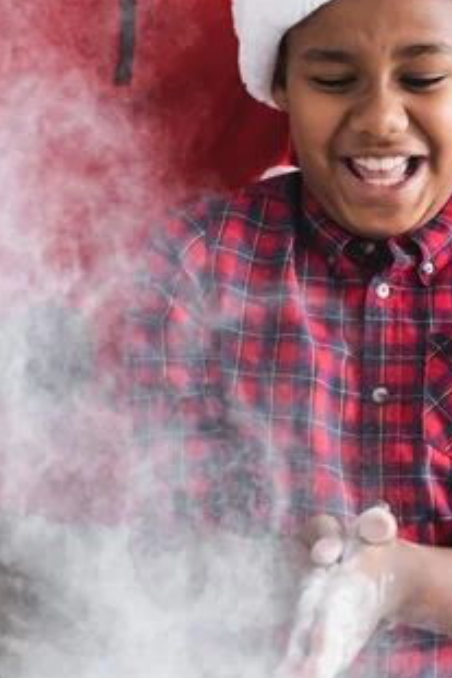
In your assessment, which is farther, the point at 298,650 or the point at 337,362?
the point at 337,362

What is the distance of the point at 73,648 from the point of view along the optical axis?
1396mm

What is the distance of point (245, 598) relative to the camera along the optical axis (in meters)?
1.23

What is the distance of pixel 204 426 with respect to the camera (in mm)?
1261

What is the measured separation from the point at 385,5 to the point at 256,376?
1.11 ft

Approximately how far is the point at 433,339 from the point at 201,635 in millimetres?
321

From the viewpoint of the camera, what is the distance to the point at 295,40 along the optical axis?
1.22 m

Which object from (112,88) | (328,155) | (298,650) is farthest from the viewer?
(112,88)

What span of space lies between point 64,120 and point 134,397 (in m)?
0.36

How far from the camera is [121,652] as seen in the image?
117 cm

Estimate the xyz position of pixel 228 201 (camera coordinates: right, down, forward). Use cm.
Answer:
(0, -13, 131)

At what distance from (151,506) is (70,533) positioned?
203 millimetres

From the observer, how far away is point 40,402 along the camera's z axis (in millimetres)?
1526

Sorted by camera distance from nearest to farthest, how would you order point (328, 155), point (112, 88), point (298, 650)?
point (298, 650), point (328, 155), point (112, 88)

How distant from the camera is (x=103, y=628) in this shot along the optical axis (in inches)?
51.4

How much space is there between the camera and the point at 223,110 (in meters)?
1.42

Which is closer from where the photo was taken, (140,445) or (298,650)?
(298,650)

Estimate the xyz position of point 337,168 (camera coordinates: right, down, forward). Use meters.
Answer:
(0.09, -0.14, 1.20)

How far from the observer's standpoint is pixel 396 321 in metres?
1.24

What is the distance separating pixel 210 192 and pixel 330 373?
279 millimetres

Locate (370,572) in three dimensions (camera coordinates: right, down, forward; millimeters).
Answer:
(107, 174, 1065)

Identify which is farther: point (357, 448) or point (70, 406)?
point (70, 406)

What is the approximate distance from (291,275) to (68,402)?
1.10 ft
